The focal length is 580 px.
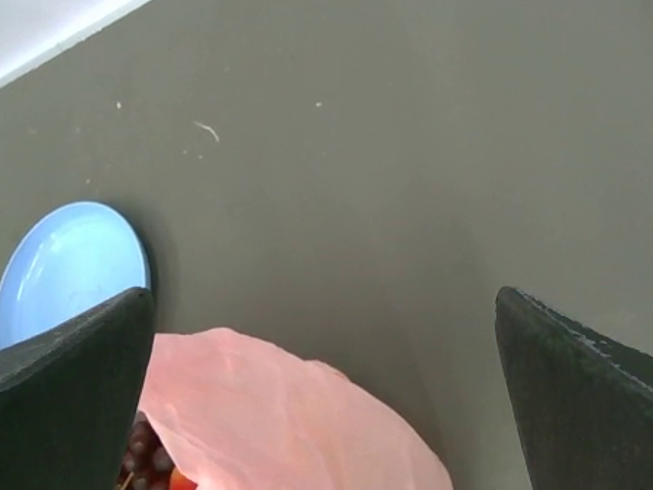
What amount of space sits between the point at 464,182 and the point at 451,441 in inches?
7.41

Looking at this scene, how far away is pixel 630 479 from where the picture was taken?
84 millimetres

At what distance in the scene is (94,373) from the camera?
0.113 m

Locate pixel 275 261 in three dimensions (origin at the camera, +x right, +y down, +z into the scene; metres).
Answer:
(-0.043, 0.013, 0.492)

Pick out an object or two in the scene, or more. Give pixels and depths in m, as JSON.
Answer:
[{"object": "fruits", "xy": [155, 473], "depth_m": 0.420}]

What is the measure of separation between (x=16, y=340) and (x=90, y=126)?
0.240 meters

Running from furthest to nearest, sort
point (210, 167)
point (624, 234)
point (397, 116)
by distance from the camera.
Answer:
1. point (210, 167)
2. point (397, 116)
3. point (624, 234)

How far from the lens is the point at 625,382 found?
0.283 ft

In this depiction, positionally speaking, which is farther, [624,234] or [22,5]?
[22,5]

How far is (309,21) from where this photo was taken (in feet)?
1.772

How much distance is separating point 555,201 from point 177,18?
450 millimetres

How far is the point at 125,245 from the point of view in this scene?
22.03 inches

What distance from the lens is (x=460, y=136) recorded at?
44.6 cm

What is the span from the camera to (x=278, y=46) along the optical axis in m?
0.550

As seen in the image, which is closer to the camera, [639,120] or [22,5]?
[639,120]

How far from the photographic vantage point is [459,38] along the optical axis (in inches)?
18.40

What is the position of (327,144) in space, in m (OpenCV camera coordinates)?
(0.001, -0.088, 0.498)

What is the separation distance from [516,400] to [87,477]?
93 millimetres
